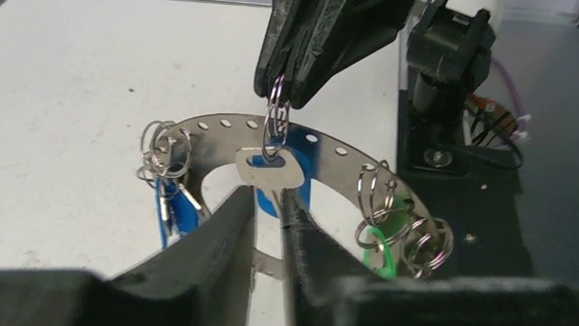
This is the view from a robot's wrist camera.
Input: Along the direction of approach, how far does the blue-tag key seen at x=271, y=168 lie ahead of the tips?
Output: Approx. 0.015 m
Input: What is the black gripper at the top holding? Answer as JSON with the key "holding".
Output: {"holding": "thin wire rings"}
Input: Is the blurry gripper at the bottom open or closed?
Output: It is partly open, with a gap between its fingers.
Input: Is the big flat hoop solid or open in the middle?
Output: The big flat hoop is open in the middle.
